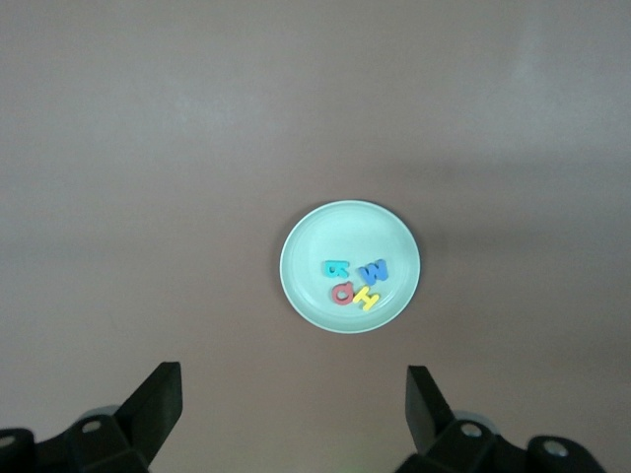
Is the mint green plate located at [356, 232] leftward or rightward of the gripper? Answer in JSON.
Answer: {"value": "right"}
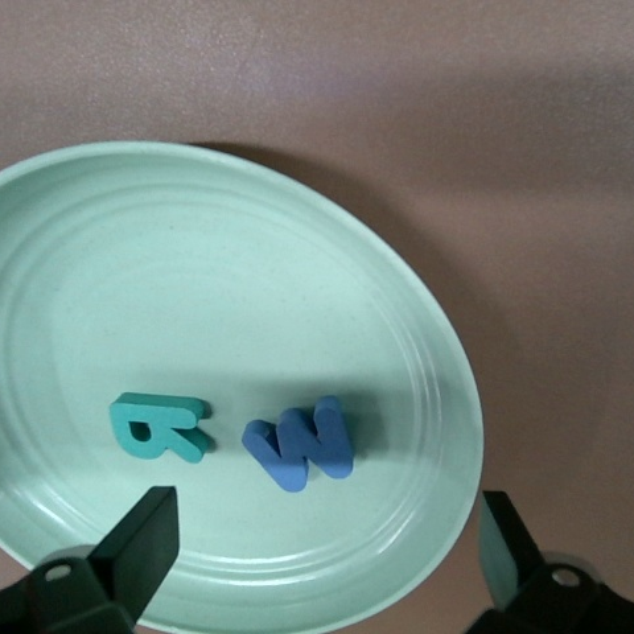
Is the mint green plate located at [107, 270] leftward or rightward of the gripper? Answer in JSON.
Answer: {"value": "left"}
